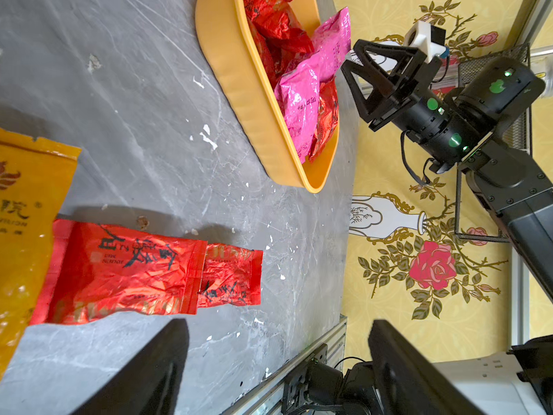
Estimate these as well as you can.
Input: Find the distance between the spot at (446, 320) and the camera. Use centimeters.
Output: 63.4 centimeters
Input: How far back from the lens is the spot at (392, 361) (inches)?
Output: 2.9 inches
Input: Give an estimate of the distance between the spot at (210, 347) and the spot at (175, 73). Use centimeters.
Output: 25.5 centimeters
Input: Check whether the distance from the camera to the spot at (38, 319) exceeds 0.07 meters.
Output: Yes
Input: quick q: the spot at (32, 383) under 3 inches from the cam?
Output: No
